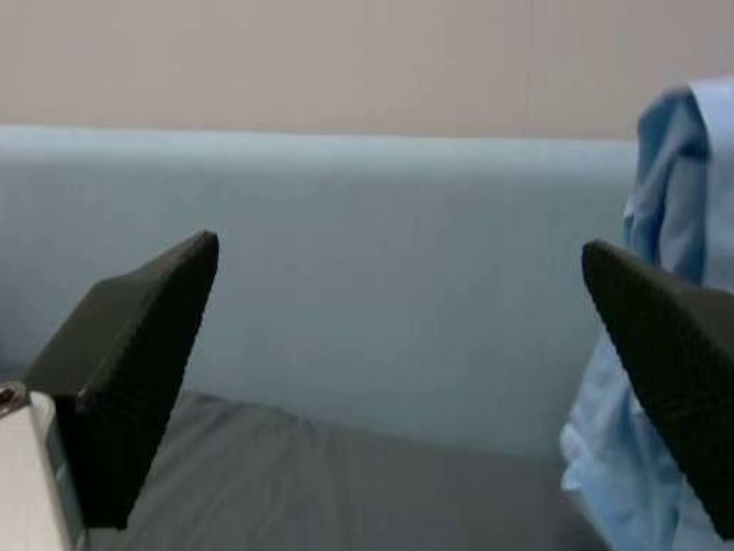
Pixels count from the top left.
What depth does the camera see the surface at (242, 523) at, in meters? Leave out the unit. 0.412
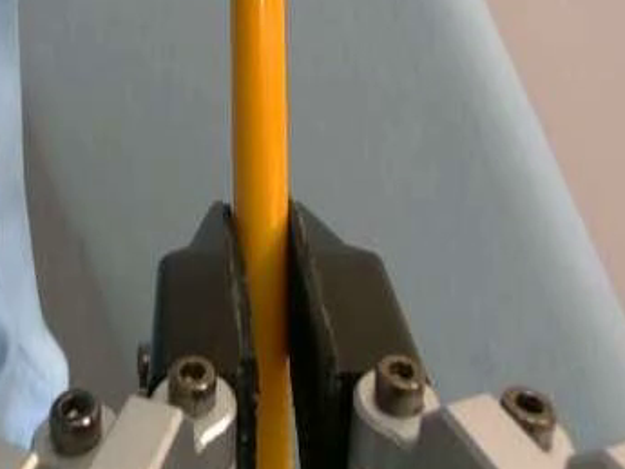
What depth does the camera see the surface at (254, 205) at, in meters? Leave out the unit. 0.126
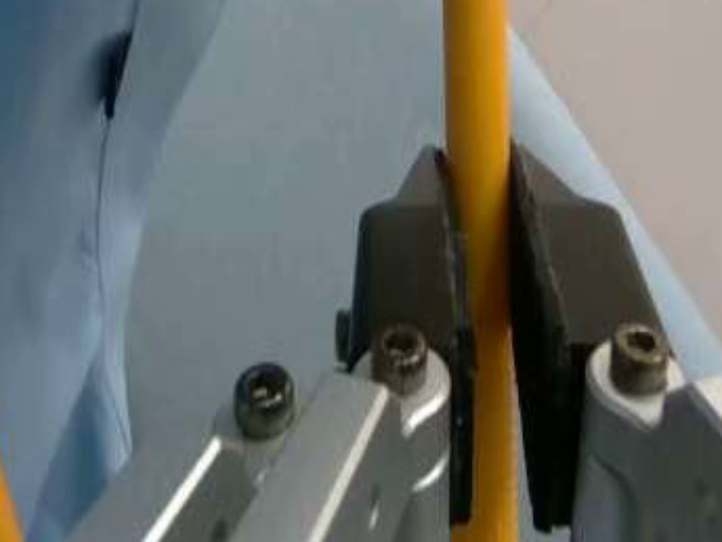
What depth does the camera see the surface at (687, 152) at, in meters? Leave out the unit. 0.568
